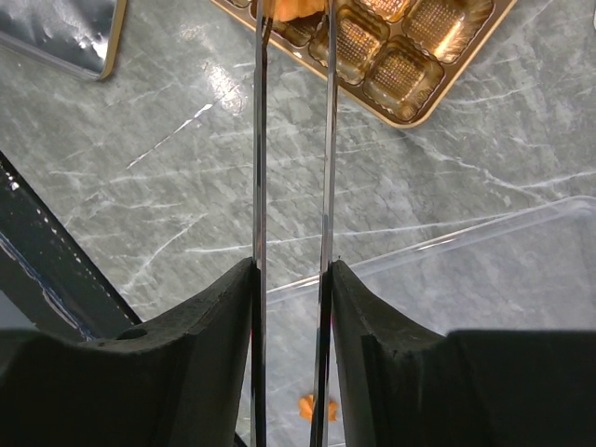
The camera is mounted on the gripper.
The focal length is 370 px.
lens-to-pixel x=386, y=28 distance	25.8 cm
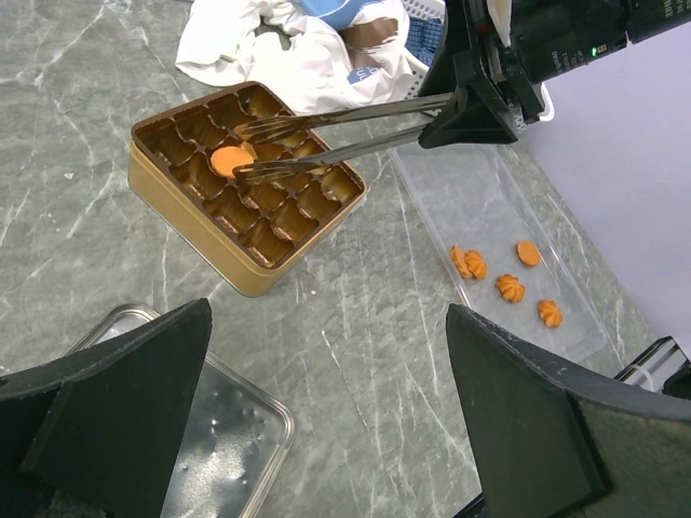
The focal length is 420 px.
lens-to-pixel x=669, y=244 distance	70.3 cm
